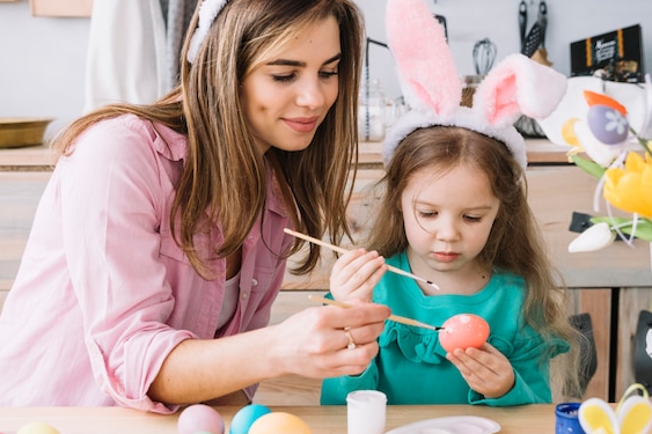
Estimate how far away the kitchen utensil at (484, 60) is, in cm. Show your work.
Edge pixels: (482, 38), (482, 79)
True span: about 14.0 cm
Span in the image = 79 - 38 = 41 px
Focal length: about 850 px
Depth = focal length * true span / span in the image = 850 * 14.0 / 41 = 290.2 cm
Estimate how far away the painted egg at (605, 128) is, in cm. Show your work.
Edge pixels: (587, 125), (629, 125)
True span: about 4.1 cm
Span in the image = 629 - 587 = 42 px
Depth = focal length * true span / span in the image = 850 * 4.1 / 42 = 83.0 cm
